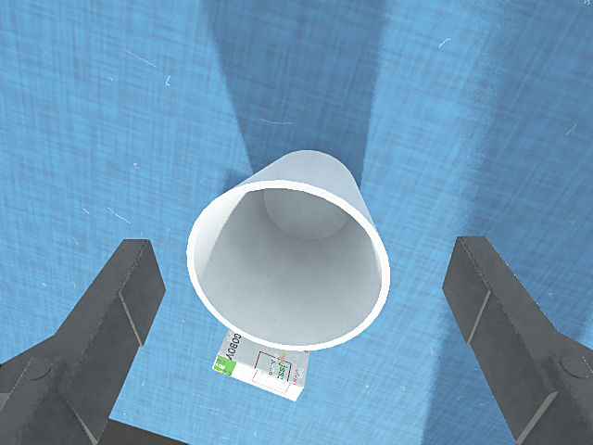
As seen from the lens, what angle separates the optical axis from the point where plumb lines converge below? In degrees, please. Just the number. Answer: 29
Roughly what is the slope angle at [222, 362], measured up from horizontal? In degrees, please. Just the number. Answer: 1
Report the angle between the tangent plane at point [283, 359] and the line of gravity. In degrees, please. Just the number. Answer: 0
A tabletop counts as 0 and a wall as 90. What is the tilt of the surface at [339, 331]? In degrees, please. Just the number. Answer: 80
